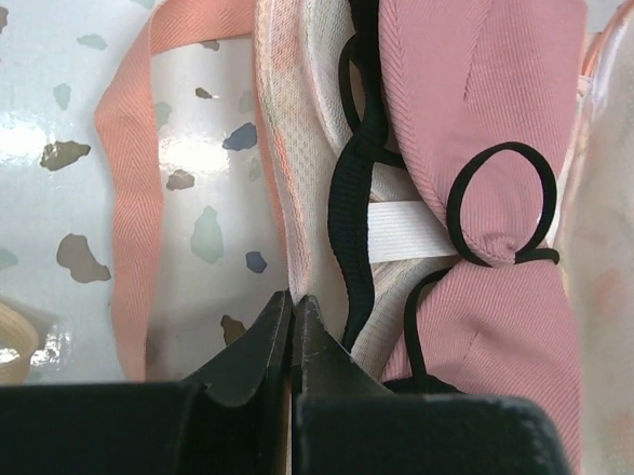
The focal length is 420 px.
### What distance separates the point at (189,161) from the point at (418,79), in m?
0.087 meters

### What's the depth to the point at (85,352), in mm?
144 millimeters

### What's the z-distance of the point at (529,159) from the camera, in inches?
6.7 inches

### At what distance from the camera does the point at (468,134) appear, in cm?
16.1 centimeters

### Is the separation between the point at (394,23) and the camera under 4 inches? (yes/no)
no

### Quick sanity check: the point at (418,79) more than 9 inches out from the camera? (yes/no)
no

